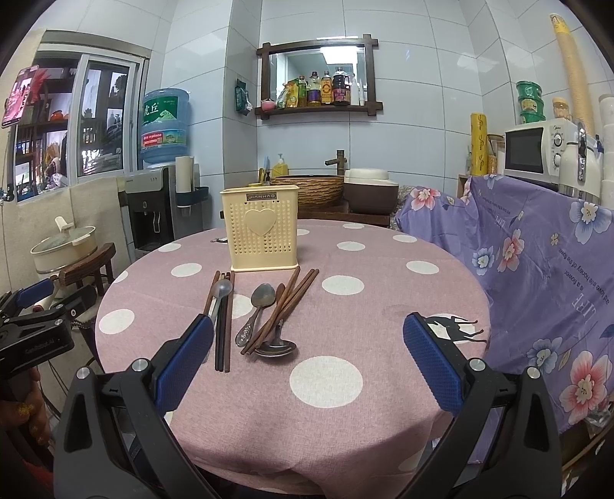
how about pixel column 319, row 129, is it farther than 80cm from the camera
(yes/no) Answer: Yes
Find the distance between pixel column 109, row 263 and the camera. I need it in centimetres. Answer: ~55.8cm
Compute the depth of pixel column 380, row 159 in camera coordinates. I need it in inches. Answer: ~50.6in
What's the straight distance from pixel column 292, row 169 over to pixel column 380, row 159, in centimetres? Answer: ~54.6cm
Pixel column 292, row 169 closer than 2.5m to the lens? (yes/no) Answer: Yes
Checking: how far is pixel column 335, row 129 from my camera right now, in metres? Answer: ~1.283m
